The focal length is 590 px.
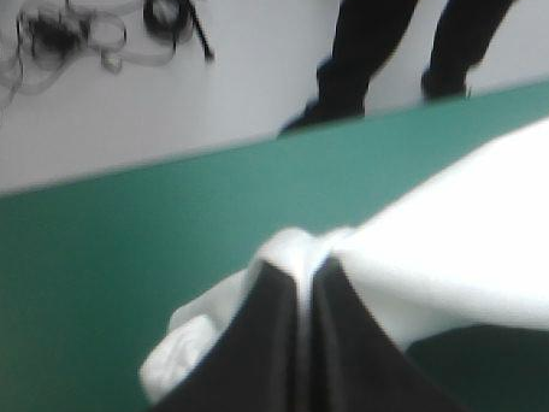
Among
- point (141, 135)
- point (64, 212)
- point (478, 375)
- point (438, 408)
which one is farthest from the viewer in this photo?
point (141, 135)

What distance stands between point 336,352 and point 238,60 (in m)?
1.896

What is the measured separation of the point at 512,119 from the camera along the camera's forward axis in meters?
0.533

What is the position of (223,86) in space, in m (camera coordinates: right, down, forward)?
(-0.161, -0.376, 1.850)

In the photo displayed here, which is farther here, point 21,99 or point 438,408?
point 21,99

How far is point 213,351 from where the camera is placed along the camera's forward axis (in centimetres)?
8.6

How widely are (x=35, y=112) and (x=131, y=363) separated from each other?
5.217ft

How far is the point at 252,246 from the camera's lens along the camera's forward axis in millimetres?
475

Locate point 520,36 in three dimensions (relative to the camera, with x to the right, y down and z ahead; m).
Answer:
(0.784, -0.538, 1.830)

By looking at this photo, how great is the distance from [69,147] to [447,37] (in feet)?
3.590

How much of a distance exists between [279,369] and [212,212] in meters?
0.418

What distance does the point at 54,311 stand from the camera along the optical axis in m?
0.455

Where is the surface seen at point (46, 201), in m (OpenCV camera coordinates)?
(-0.191, -0.005, 0.514)

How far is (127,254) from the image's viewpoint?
0.478 m

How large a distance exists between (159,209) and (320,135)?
0.156 m

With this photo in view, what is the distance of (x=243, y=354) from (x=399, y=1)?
3.755ft

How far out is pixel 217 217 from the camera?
19.40 inches

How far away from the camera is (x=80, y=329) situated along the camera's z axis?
446 mm

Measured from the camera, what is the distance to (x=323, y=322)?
0.093 m

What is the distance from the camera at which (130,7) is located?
211.8 cm

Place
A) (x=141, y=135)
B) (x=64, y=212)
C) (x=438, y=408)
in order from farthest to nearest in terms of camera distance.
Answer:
(x=141, y=135) → (x=64, y=212) → (x=438, y=408)

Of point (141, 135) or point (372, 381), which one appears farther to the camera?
point (141, 135)

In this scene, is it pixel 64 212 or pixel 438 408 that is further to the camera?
pixel 64 212
